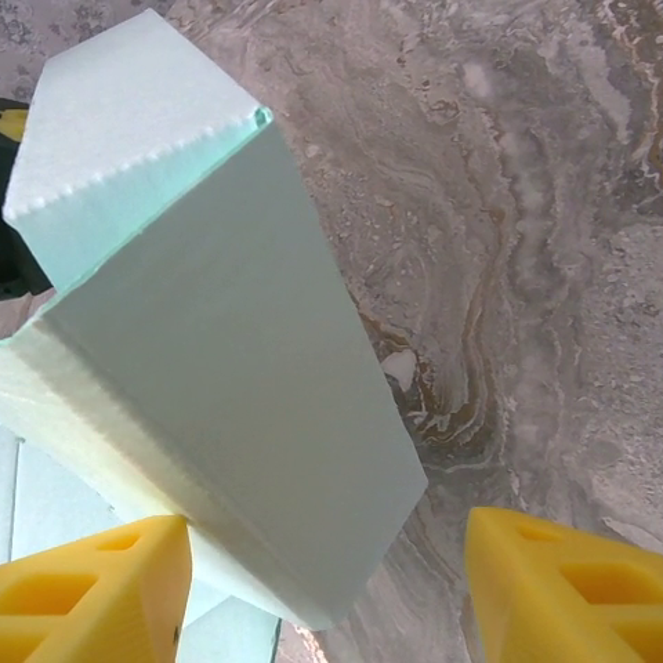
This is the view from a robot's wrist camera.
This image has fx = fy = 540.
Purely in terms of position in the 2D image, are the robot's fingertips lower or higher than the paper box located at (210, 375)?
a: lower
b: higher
a
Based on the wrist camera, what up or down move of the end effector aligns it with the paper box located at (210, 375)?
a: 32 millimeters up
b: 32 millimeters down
a
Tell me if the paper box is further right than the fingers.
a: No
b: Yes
a
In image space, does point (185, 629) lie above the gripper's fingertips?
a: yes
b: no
b
